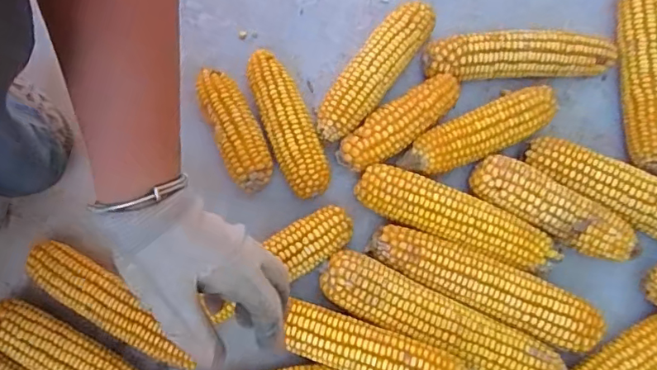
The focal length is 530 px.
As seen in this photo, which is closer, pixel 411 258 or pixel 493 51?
pixel 411 258

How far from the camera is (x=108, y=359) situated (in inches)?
16.62

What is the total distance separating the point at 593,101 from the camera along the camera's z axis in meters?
0.558

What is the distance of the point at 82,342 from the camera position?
16.69 inches

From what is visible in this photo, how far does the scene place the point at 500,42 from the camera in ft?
1.692

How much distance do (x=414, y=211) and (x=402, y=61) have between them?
0.484ft

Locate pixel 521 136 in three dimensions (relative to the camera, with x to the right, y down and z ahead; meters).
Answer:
(0.174, -0.043, 0.506)

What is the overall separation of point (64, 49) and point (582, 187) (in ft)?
1.410

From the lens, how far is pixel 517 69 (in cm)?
52.8

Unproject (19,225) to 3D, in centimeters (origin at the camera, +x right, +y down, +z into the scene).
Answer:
(-30.2, 4.0, 48.7)

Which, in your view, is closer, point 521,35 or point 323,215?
point 323,215

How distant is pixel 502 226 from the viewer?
0.467m

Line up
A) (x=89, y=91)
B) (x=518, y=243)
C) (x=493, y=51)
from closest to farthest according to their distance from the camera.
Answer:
(x=89, y=91) → (x=518, y=243) → (x=493, y=51)

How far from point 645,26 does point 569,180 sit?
0.565ft

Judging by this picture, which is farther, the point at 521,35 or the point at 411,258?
the point at 521,35

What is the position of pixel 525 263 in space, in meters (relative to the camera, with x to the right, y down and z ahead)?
(0.168, 0.068, 0.471)

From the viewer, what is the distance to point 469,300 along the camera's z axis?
455mm

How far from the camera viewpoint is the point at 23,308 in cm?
42.9

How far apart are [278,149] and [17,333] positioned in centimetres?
27.6

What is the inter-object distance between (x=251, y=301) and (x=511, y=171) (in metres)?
0.269

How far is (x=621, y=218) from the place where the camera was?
492 mm

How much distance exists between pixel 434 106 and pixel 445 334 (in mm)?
203

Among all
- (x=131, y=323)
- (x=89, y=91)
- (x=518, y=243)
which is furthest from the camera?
(x=518, y=243)
